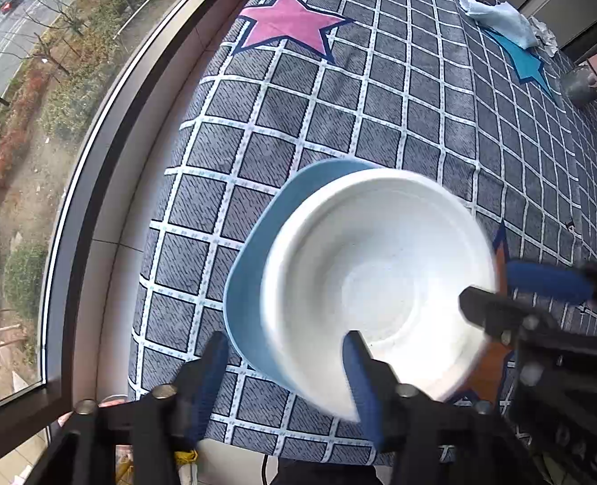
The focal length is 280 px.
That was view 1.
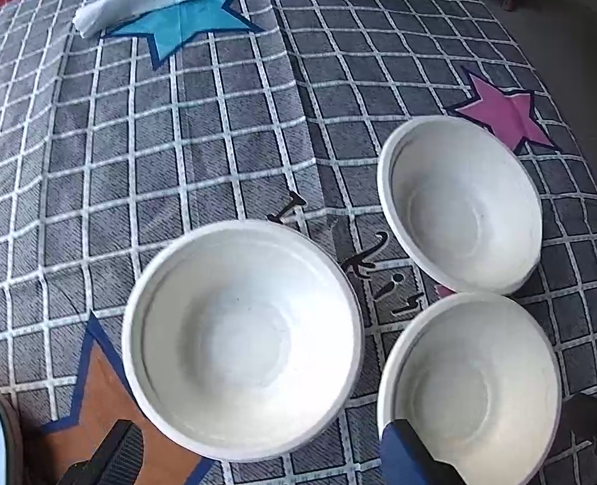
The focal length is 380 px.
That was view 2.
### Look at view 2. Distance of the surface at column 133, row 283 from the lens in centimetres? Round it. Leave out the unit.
23

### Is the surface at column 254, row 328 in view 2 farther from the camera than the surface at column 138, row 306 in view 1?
Yes

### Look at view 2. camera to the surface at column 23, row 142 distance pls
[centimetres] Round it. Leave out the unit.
27

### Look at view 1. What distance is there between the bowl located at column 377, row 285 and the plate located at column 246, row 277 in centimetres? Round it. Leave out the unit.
8

